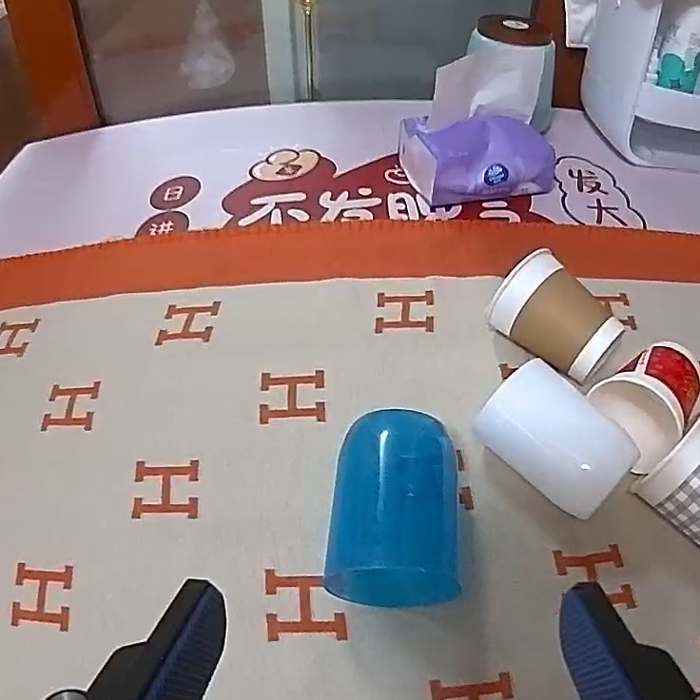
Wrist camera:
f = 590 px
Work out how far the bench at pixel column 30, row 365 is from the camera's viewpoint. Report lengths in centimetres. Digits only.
42.8
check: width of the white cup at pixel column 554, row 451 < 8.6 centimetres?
yep
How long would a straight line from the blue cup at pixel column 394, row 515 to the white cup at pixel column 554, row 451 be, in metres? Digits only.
0.107
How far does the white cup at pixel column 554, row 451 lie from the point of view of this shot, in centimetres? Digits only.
34.5
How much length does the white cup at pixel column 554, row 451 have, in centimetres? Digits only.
9.4
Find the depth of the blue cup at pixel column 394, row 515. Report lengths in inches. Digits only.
12.2
